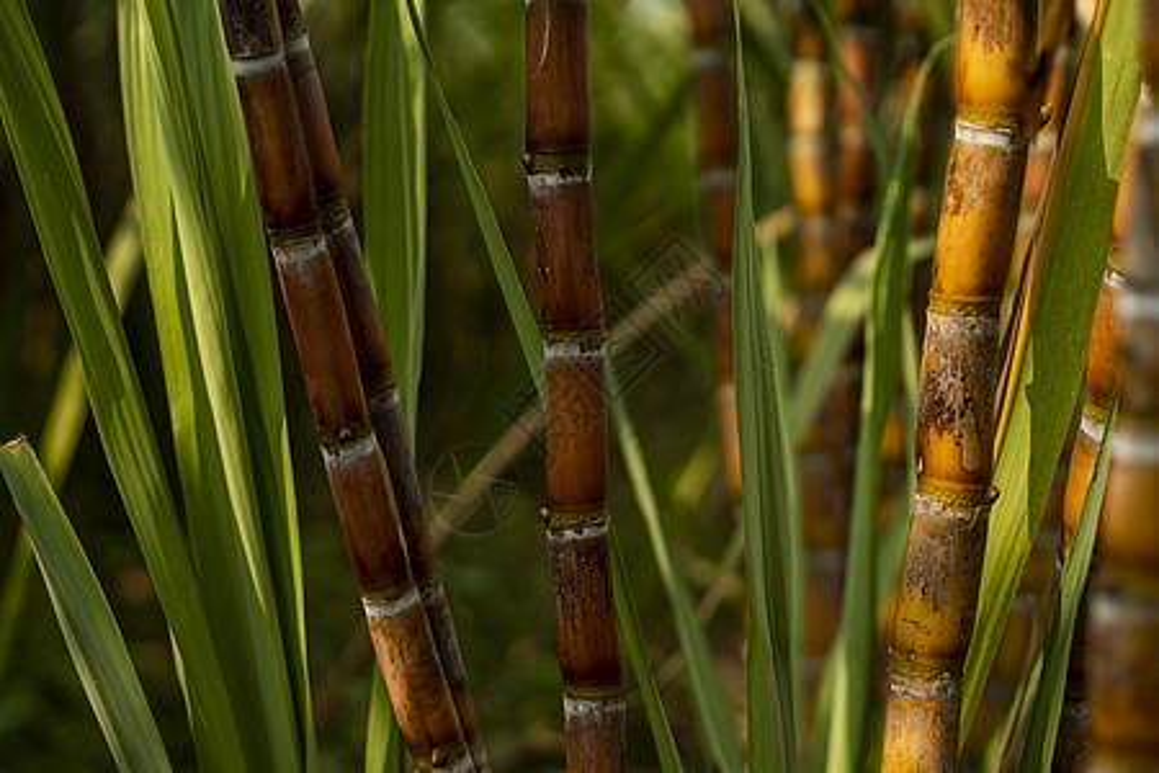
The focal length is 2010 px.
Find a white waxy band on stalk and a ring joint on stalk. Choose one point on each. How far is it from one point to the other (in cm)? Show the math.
White waxy band on stalk: pixel (923, 686), depth ≈ 102.8 cm
Ring joint on stalk: pixel (956, 501), depth ≈ 98.9 cm
Offset across the image ≈ 9.7 cm
Depth offset = 102.8 - 98.9 = 3.9 cm
Total distance = sqrt(offset across the image^2 + depth offset^2) = sqrt(9.7^2 + 3.9^2) = 10.5 cm
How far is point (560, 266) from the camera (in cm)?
100.9
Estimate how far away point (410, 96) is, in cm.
120.3
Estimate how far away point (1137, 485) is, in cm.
75.7
